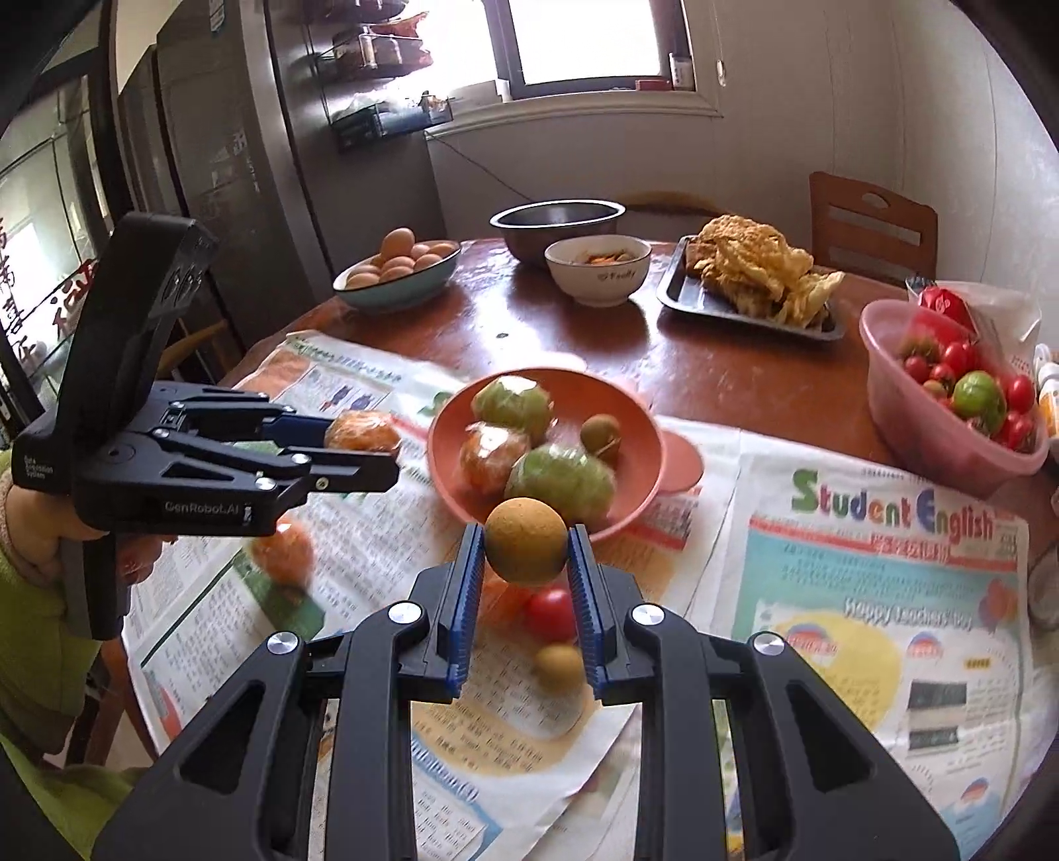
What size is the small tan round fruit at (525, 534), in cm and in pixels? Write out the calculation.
True size ≈ 2.7 cm
Opposite edges: (525, 498), (525, 587)
Size in the image = 587 - 498 = 89 px
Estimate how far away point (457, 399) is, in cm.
28.2
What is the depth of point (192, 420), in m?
0.151
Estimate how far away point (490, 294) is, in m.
0.486
